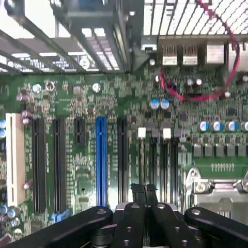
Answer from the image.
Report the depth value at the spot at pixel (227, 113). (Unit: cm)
That's 18.9 centimeters.

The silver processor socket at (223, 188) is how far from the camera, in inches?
7.2 inches, roughly.

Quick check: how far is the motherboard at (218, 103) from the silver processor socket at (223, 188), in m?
Roughly 0.081 meters.

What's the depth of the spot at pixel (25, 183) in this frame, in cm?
Roughly 20.3 centimeters from the viewpoint.

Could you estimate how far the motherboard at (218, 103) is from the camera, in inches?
7.5 inches or so.

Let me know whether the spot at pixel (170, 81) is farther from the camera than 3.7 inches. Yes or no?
Yes

